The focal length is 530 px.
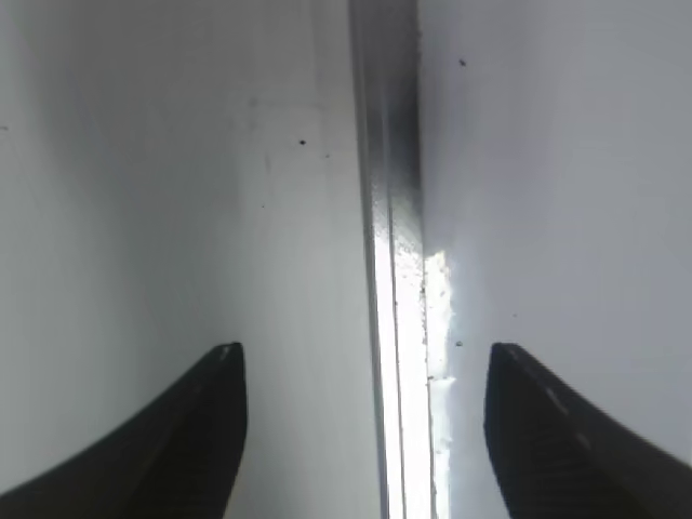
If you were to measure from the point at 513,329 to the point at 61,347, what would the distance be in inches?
6.13

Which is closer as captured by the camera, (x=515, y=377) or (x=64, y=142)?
(x=515, y=377)

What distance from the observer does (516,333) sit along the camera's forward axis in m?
0.18

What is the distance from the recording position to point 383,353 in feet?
0.60

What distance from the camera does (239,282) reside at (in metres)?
0.18

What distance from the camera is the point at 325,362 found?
188 millimetres

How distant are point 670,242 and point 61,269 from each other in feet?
0.66

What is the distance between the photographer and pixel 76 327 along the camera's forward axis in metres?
0.18

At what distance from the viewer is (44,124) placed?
6.46 inches

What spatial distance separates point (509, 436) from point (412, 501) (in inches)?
4.63

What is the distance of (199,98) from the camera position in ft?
0.53

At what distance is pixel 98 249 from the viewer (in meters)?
0.17

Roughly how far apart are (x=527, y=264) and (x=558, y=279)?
0.48 inches

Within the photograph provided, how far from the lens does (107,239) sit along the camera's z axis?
174 millimetres

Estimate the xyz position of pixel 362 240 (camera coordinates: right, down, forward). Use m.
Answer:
(0.005, 0.000, 0.175)

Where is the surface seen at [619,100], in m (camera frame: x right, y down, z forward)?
(0.083, -0.043, 0.163)

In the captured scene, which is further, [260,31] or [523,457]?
[260,31]

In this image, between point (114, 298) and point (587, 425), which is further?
point (114, 298)

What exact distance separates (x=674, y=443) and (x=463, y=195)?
126mm

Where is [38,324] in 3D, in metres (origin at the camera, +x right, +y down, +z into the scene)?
(-0.104, 0.028, 0.182)

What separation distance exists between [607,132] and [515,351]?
92 mm
